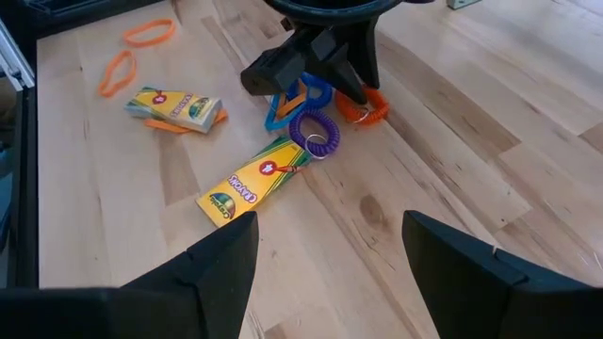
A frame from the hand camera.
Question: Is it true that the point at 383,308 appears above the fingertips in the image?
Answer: No.

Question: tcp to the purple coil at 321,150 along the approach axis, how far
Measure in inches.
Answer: 6.5 in ahead.

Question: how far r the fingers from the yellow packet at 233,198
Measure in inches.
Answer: The gap is 6.0 in.

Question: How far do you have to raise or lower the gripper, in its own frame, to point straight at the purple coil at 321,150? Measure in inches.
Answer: The gripper should go 1.0 in down.

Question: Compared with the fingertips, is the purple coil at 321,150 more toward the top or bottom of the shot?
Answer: The purple coil at 321,150 is closer to the top edge than the fingertips.

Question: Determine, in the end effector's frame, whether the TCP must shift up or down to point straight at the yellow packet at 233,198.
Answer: It's down.

